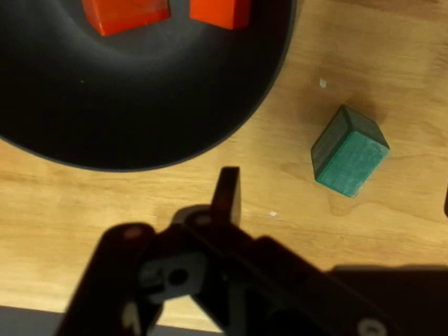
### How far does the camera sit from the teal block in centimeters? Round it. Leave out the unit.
22

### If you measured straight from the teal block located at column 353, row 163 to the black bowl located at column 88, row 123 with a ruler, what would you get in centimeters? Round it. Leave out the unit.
15

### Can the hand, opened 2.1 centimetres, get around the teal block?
No.

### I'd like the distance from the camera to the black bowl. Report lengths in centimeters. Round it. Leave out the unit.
21

